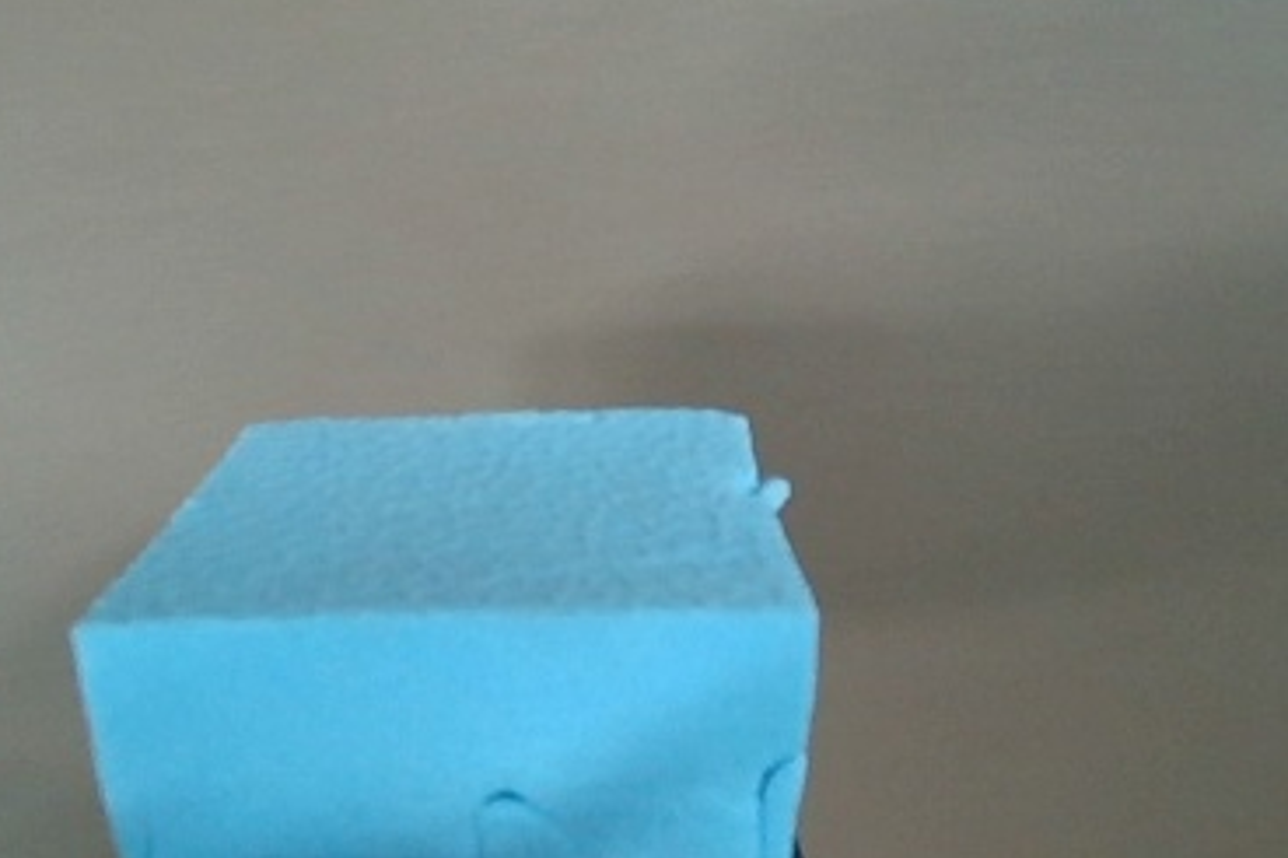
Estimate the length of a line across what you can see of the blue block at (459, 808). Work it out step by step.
Physical size ≈ 5.6 cm
Endpoints: (110, 808), (796, 808)
Apparent size = 796 - 110 = 686 px
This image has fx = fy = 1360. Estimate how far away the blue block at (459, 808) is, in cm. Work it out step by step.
Distance from the camera = focal length × physical size / apparent size = 1360 × 5.6 / 686 = 11.1 cm
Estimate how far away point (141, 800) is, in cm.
11.0
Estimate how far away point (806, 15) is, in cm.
22.6
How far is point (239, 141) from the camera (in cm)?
22.8
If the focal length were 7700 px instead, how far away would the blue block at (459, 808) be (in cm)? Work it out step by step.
Distance from the camera = focal length × physical size / apparent size = 7700 × 5.6 / 686 = 62.9 cm
